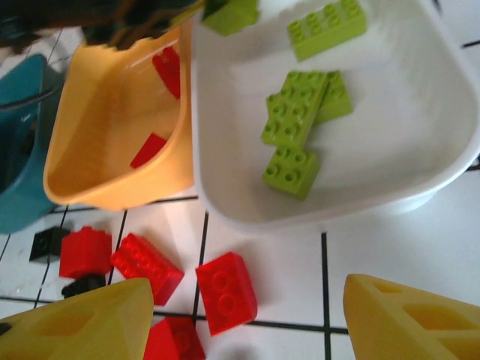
Prompt: Mirror this picture across its vertical midline: is the orange container at (117, 101) now left or right of centre?
Response: right

Prompt: Is a small rightward camera yaw a good way to centre the orange container at (117, 101)?
Response: no

